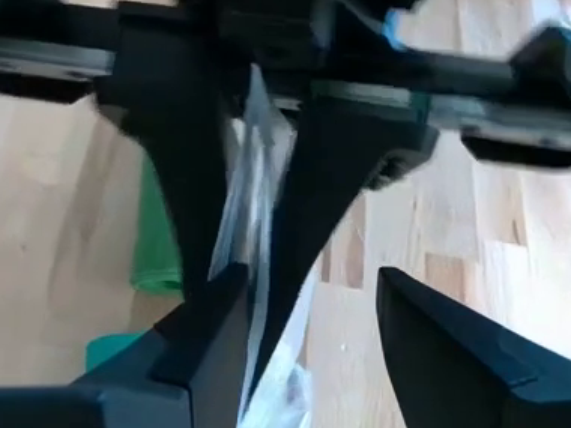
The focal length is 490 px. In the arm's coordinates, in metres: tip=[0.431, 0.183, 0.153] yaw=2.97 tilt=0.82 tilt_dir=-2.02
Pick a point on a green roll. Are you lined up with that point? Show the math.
Green roll: pixel (157, 266)
Spot straight below the gripper: (201, 360)
Error right in the picture ≈ -0.029 m
Error up in the picture ≈ 0.040 m
Picture right, in the arm's axes = (cos(yaw), sin(yaw)) = (cos(2.97), sin(2.97)) = (-0.985, 0.171)
Picture up, in the arm's axes = (-sin(yaw), cos(yaw)) = (-0.171, -0.985)
Move = error right × picture right + error up × picture up = -0.029 × (-0.985, 0.171) + 0.040 × (-0.171, -0.985) = (0.022, -0.044) m
New position = tip + move = (0.431, 0.183) + (0.022, -0.044) = (0.453, 0.139) m
Length of the move = √(0.022² + (-0.044)²) = 0.049 m
Lined up (within 0.02 m)? 0.049 ≥ 0.02, so no
